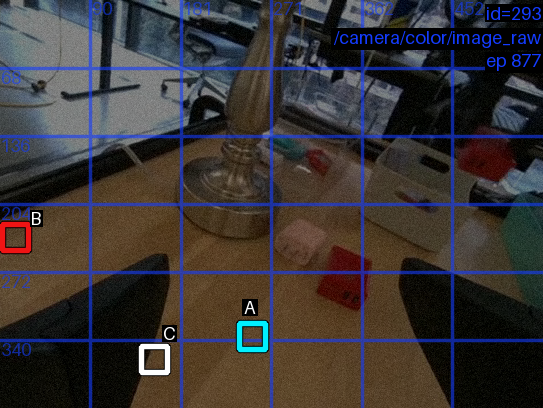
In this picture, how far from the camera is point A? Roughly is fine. From the viewpoint of this photo, point A is 31 cm away.
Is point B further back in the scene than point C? yes
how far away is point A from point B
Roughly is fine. distance from point B to point A is roughly 23 cm
